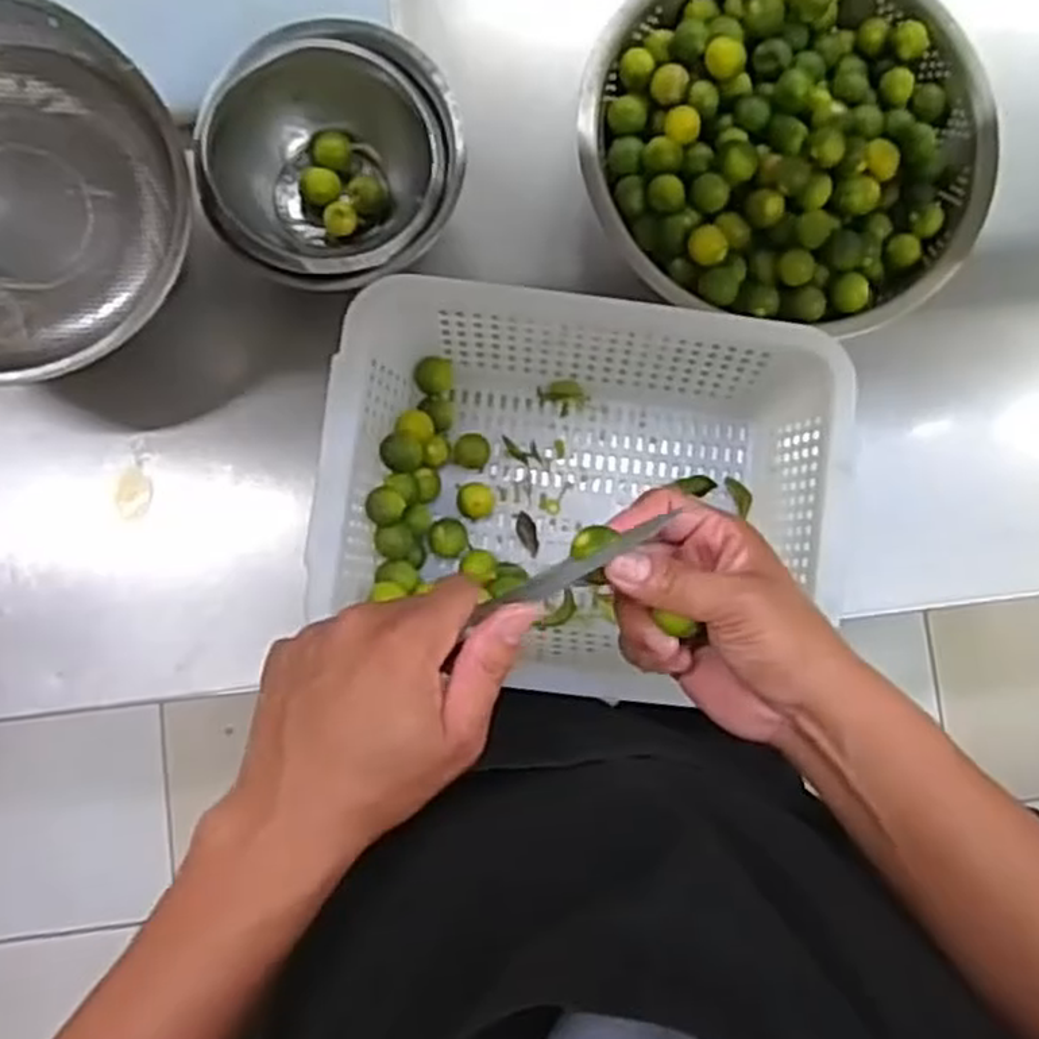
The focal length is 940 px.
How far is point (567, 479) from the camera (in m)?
0.566
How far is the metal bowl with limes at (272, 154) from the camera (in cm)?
62.4
